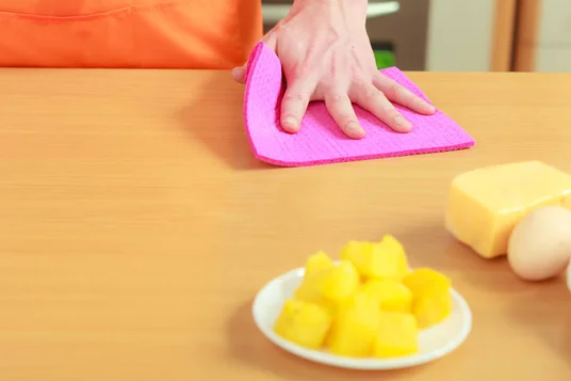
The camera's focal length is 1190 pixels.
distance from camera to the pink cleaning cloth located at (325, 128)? The depth is 107.1 centimeters.
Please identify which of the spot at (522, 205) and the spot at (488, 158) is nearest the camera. The closer one is the spot at (522, 205).
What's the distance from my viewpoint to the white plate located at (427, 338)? Somewhere near 75.7 centimeters.
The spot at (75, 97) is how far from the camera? Looks like 114.3 centimeters.
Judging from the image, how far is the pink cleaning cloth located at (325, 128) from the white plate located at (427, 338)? About 35.0 centimeters, straight-line.
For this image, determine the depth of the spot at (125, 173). Around 97.1 centimeters.
